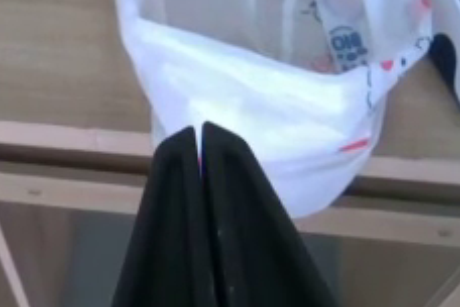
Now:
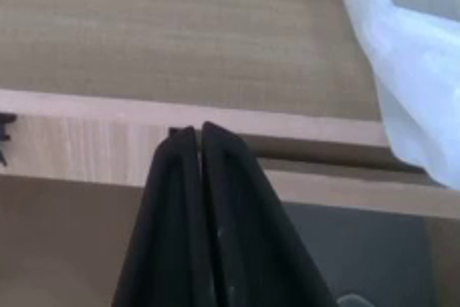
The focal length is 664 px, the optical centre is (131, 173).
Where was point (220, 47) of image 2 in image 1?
[7, 57]
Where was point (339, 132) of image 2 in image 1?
[113, 143]
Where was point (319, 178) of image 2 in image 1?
[121, 188]
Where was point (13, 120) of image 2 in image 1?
out of view
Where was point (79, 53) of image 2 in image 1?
out of view
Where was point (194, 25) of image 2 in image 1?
out of view
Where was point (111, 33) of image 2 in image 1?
out of view
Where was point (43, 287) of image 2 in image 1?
out of view
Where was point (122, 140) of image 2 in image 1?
out of view
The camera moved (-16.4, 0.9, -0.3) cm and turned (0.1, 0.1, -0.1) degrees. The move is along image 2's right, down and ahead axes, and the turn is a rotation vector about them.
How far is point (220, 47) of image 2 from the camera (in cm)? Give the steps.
Same point in image 1: (7, 57)
Lens distortion: small
Without the rotation = (7, 57) rotated by (-0.1, -0.1, 0.1) degrees = (6, 58)
Parallax in x = 6 − 220 = -214 px
Pixels from centre = 6 − 131 = -125 px
Depth = (focal length × move right − pixels from centre × move ahead) ÷ parallax = (664 × (-16.4) − (-125) × (-0.3)) ÷ (-214) = (-10889.6 − 37.5) ÷ (-214) = -10927.1 ÷ (-214) = 51.1 cm
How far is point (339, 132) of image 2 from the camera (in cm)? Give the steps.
Same point in image 1: (113, 143)
Lens distortion: small
Without the rotation = (113, 143) rotated by (-0.1, -0.1, 0.1) degrees = (112, 144)
Parallax in x = 112 − 339 = -227 px
Pixels from centre = 112 − 131 = -19 px
Depth = (focal length × move right − pixels from centre × move ahead) ÷ parallax = (664 × (-16.4) − (-19) × (-0.3)) ÷ (-227) = (-10889.6 − 5.7) ÷ (-227) = -10895.3 ÷ (-227) = 48.0 cm
